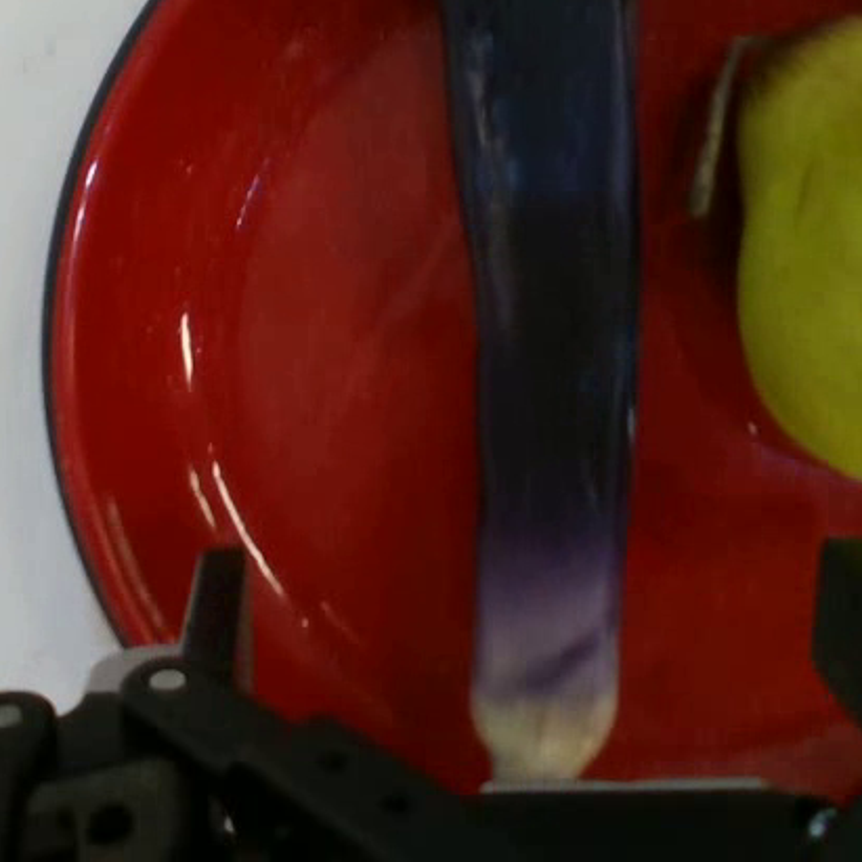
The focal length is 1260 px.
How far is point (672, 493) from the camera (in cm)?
27.9
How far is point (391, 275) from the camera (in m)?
0.295
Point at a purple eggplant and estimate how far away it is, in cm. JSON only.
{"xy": [542, 275], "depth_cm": 25.1}
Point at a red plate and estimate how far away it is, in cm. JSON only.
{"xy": [292, 380], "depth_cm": 29.9}
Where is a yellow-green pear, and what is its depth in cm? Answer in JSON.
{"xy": [858, 254], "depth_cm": 20.9}
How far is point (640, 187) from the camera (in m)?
0.253
